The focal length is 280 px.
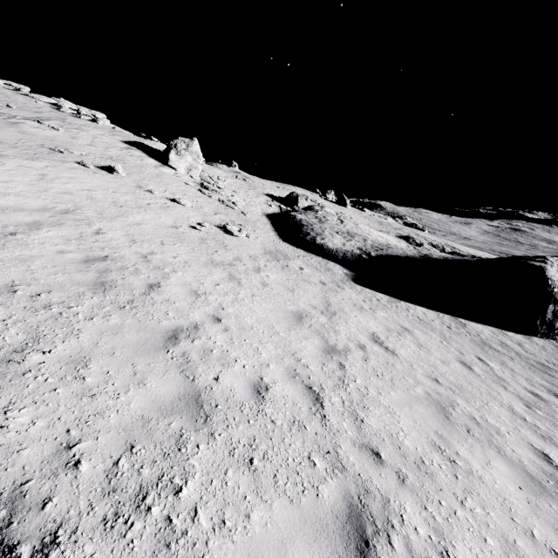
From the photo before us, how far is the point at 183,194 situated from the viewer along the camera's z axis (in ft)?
64.2

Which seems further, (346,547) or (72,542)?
(346,547)

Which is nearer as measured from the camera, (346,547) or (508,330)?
(346,547)

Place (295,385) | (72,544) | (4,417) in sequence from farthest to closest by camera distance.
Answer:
(295,385) → (4,417) → (72,544)

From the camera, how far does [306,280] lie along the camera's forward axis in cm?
1297

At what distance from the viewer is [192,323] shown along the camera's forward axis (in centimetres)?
612

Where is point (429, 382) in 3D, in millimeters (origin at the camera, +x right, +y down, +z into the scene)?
(3864, 2654, 7168)

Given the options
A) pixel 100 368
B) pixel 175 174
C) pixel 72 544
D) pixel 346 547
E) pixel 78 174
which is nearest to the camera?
pixel 72 544

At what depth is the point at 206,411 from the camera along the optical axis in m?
3.99

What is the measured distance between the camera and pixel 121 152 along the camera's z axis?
71.7ft

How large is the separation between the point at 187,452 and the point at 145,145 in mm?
30194

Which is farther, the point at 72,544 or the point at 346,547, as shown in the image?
the point at 346,547

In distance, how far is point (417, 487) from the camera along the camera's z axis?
3.88m

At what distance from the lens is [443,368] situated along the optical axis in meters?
8.39

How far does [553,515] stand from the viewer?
13.6 ft

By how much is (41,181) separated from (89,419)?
12957 millimetres

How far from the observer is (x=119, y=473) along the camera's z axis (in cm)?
290

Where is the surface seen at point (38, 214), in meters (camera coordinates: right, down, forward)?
(-7.98, -2.16, 9.27)

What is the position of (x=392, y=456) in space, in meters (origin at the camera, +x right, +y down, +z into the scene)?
(1.75, 2.74, 4.30)

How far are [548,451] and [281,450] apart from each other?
20.0 ft

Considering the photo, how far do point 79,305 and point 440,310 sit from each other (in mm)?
17940

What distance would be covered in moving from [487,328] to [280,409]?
55.1 feet

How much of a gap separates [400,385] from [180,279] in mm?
6465
